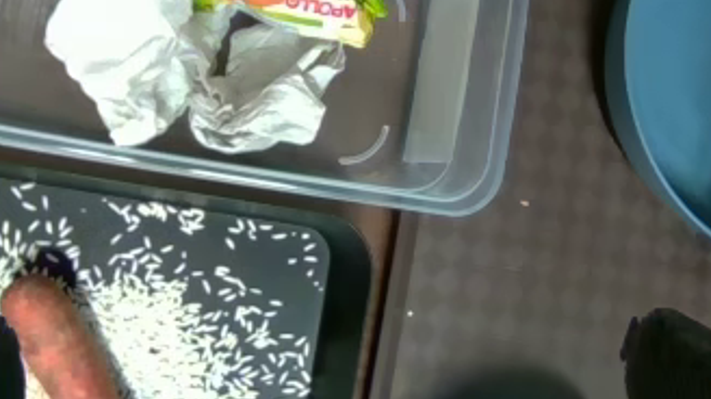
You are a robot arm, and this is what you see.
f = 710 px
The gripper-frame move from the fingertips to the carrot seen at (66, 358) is 4.2 in to the left, 6.1 in down and 5.7 in forward.
